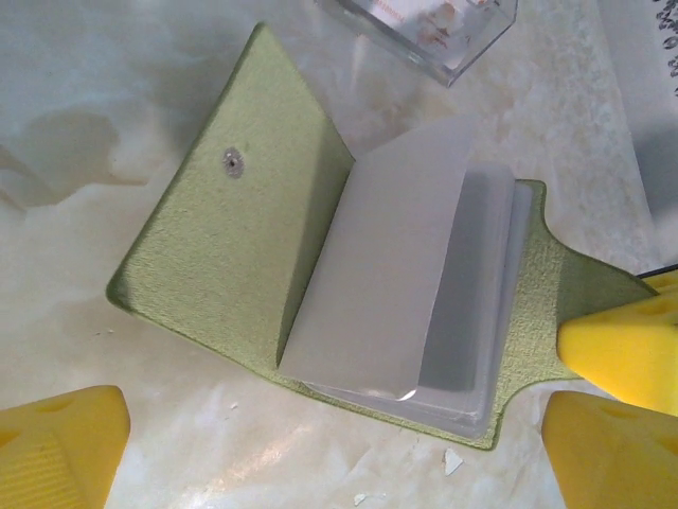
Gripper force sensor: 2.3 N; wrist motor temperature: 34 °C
Q1. I want to know how far the small metal stud at (233, 161) is from the camera. (Unit: centimeters) Just the number.
A1. 12.8

Q2. Is it the case that the point at (31, 72) is closer to the camera than the point at (321, 16)?
A2. Yes

Q3. What's the depth to the point at (239, 153), in centimeters? Just the number.
A3. 13.0

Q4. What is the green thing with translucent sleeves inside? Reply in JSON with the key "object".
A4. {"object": "card holder"}

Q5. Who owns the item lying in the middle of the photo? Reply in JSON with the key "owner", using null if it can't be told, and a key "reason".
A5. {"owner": null, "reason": "The photo can't show who owns it."}

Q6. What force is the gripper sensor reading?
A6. The gripper force sensor reads 2.3 N.

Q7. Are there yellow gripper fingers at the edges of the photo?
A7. Yes, yellow gripper fingers can be seen at the edges.

Q8. checking depth order, the point at (199, 490) or the point at (46, 395) nearer the camera?
A8. point at (46, 395)

